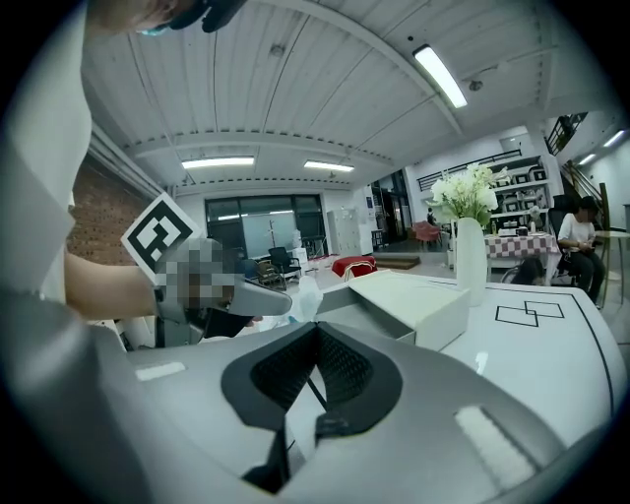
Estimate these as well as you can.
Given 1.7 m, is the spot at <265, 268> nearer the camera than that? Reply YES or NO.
NO
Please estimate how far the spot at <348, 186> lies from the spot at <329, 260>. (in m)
approximately 2.406 m
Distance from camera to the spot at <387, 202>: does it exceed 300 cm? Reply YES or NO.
YES
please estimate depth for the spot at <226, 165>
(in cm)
approximately 250.0 cm
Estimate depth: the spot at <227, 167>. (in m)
approximately 2.581 m
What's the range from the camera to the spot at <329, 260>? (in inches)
approximately 151.3 in
